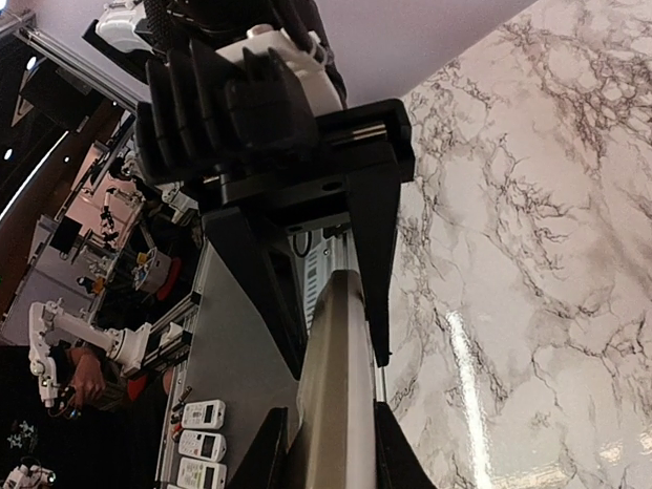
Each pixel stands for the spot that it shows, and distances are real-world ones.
Q1. How far would I have to move to get from point (207,441) to point (362,190) in a straight line?
A1. Approximately 52.6 centimetres.

Q2. What's the distance from my viewpoint to point (277,295)?
A2. It's roughly 14.0 centimetres from the lens.

Q3. Which is the more faraway one, point (445,59) or point (362,190)?
A3. Point (445,59) is deeper.

Q4. What's nearer the camera in this picture, point (17,296) or point (590,227)?
A4. Point (590,227) is closer to the camera.

Q5. Along the viewing direction, how far away is point (207,441)?
A5. I'd estimate 48.9 centimetres.

Q6. Depth estimate for point (417,230), please.
A6. Depth: 43.2 centimetres.

